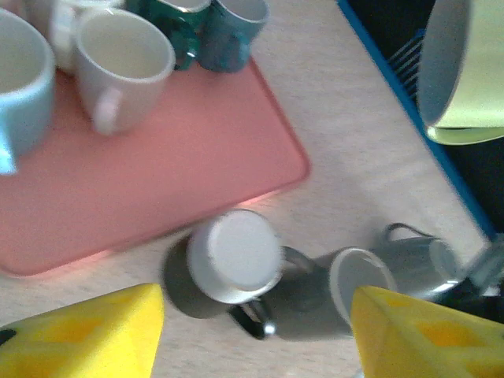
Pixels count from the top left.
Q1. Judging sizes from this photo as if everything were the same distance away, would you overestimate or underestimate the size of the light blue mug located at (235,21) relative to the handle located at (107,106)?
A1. underestimate

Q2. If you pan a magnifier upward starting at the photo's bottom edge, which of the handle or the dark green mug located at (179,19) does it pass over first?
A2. the handle

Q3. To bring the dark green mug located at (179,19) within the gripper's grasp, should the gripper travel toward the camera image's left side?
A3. yes

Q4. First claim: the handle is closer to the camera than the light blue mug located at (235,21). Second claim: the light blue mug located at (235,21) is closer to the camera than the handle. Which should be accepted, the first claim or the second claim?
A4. the first claim

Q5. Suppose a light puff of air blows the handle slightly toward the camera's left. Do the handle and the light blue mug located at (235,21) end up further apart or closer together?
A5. further apart

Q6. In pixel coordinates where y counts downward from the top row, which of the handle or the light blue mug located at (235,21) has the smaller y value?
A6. the light blue mug

